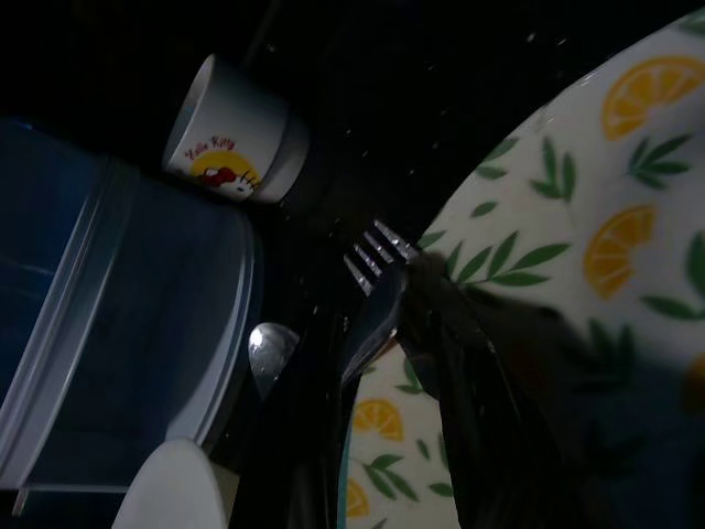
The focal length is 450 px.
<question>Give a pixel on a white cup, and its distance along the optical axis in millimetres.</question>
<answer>column 237, row 139, 275 mm</answer>
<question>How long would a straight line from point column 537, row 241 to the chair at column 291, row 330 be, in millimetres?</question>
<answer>I can't answer that: there isn't a chair in the photo.</answer>
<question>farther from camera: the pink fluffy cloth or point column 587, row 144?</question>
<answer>I can't find the pink fluffy cloth in this picture.</answer>
